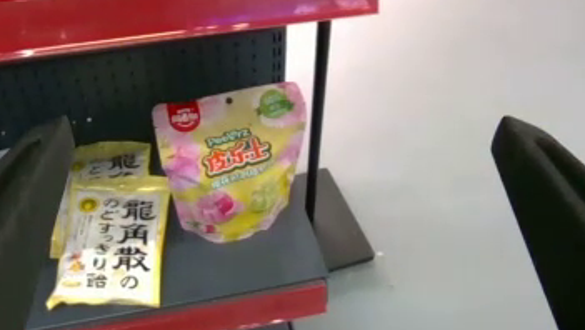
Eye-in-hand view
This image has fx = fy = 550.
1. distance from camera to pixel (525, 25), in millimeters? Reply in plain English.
Measured from the camera, pixel (525, 25) is 2112 mm away.
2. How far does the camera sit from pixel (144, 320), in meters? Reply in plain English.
The range from the camera to pixel (144, 320) is 0.637 m.
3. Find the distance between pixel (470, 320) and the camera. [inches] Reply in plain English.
The camera sees pixel (470, 320) at a depth of 49.1 in.
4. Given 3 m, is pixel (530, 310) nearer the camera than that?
yes
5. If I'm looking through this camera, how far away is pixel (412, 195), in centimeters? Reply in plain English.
Pixel (412, 195) sits 149.9 cm from the camera.
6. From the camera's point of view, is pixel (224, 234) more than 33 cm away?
yes
